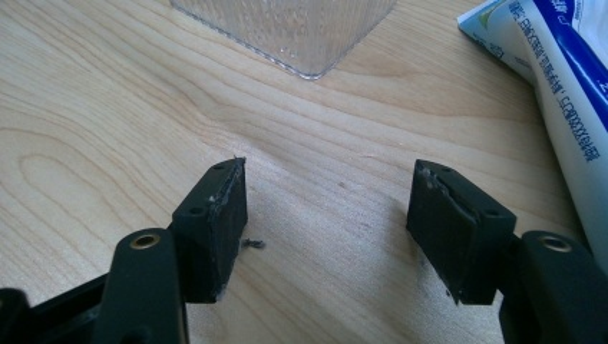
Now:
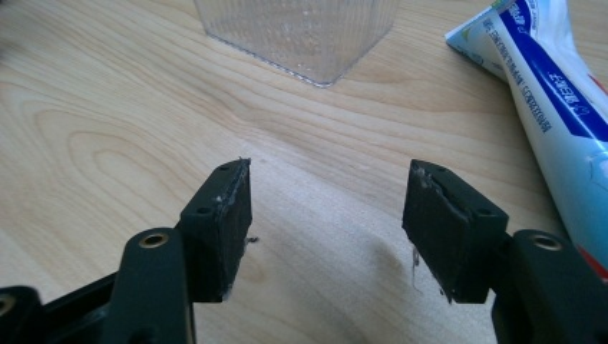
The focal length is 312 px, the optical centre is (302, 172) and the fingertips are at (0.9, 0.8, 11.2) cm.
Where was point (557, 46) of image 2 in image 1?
[601, 42]
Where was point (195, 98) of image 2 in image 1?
[153, 88]
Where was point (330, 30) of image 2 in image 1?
[320, 7]
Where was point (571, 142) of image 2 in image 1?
out of view
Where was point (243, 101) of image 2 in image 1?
[211, 94]
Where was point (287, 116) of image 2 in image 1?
[264, 116]
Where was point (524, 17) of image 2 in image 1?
[566, 3]
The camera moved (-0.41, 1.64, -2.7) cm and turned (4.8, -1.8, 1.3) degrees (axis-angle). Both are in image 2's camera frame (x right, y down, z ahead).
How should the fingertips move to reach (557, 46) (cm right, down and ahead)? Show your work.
Match in image 1: (601, 42)
Lens distortion: small
Without the rotation = (601, 42) rotated by (-4.8, 1.8, -1.3) degrees = (608, 62)
Disparity in x = 608 - 557 = 51 px
Pixels from centre = 608 - 302 = 306 px
Depth = (focal length * move right - pixels from centre * move ahead) / disparity = (312 * (-0.41) - 306 * (-2.7)) / 51 = (-127.92 - (-826.2)) / 51 = 698.28 / 51 = 13.7 cm
Right of the camera = (x - centre x) * depth / focal length = (557 - 302) * 13.7 / 312 = 11.2 cm
Down from the camera = (y - centre y) * depth / focal length = (46 - 172) * 13.7 / 312 = -5.5 cm
From the fingertips = (right, down, depth) - fingertips = (11.2, -5.5, 13.7) - (0.9, 0.8, 11.2) = (10.3, -6.3, 2.5) cm
Between the fingers? no
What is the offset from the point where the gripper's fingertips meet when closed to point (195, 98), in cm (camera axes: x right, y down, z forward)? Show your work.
Match in image 1: (153, 88)
Lens distortion: small
Without the rotation = (153, 88) rotated by (-4.8, 1.8, -1.3) degrees = (166, 120)
Disparity in x = 166 - 195 = -29 px
Pixels from centre = 166 - 302 = -136 px
Depth = (focal length * move right - pixels from centre * move ahead) / disparity = (312 * (-0.41) - (-136) * (-2.7)) / (-29) = (-127.92 - 367.2) / (-29) = -495.12 / (-29) = 17.1 cm
Right of the camera = (x - centre x) * depth / focal length = (195 - 302) * 17.1 / 312 = -5.9 cm
Down from the camera = (y - centre y) * depth / focal length = (98 - 172) * 17.1 / 312 = -4.1 cm
From the fingertips = (right, down, depth) - fingertips = (-5.9, -4.1, 17.1) - (0.9, 0.8, 11.2) = (-6.8, -4.9, 5.9) cm
Between the fingers? no
